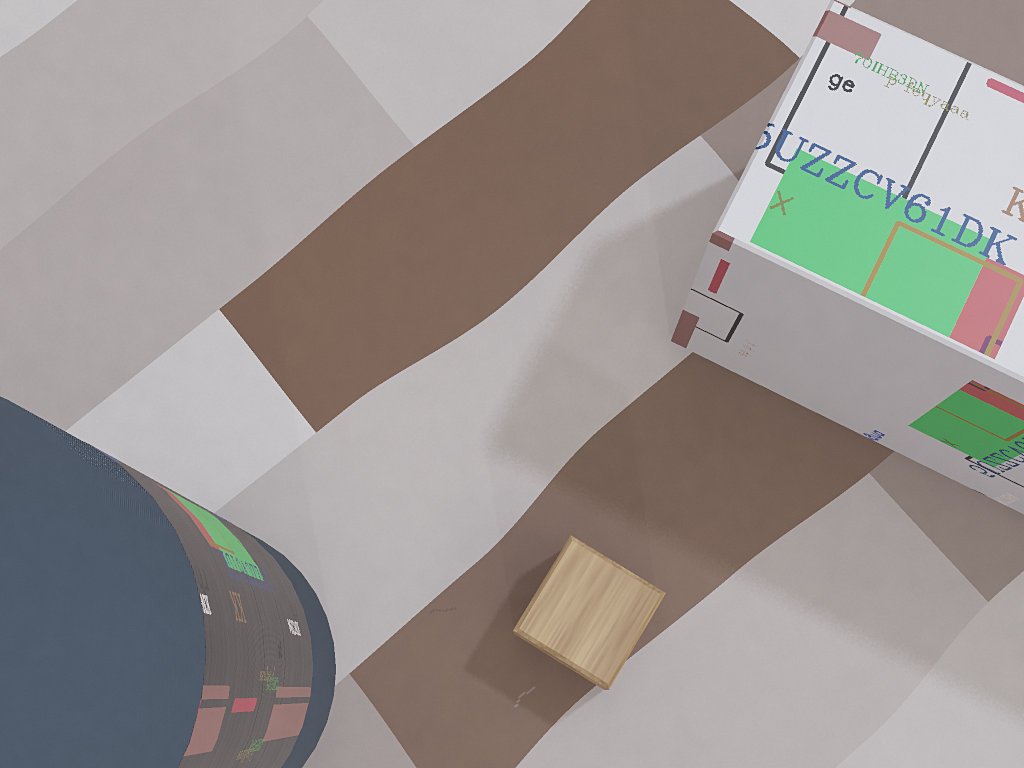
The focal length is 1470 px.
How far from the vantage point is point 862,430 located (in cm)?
37.6

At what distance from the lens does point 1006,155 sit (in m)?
0.296

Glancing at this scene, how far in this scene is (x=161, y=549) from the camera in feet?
0.691

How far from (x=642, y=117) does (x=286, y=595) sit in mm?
167

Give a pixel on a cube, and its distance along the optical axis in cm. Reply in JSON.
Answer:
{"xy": [589, 613], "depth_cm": 34.7}

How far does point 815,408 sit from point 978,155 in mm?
98

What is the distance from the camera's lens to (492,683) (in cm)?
36.9

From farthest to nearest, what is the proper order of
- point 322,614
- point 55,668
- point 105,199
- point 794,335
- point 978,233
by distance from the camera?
point 105,199 > point 322,614 > point 794,335 > point 978,233 > point 55,668

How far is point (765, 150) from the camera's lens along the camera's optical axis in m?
0.297

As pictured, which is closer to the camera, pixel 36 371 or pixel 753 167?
pixel 753 167

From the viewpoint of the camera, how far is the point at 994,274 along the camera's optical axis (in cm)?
29.1

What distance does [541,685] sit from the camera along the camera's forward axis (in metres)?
0.369

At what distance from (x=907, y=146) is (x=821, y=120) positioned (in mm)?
18

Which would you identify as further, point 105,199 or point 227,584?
point 105,199

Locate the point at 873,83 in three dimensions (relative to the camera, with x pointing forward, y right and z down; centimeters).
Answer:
(30.0, 7.4, -6.1)

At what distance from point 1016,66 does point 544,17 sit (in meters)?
0.129

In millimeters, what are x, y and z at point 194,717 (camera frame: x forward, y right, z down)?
(221, -48, 50)

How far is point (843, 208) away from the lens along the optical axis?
295mm
